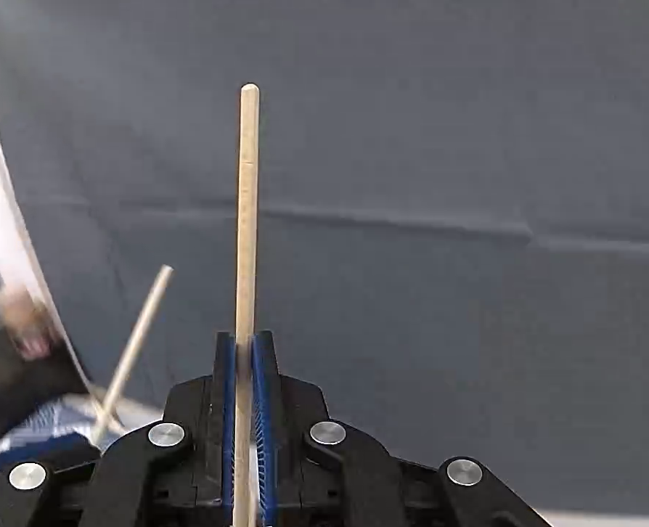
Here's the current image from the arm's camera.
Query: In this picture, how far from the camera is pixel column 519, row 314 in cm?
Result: About 28.6cm
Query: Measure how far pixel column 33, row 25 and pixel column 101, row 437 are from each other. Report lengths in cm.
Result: About 49.3cm
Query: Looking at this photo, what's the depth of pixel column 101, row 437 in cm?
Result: About 48.7cm
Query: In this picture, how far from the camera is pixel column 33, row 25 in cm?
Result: About 32.9cm
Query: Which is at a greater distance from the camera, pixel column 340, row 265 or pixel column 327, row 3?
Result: Pixel column 340, row 265
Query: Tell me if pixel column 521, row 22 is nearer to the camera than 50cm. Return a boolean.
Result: True
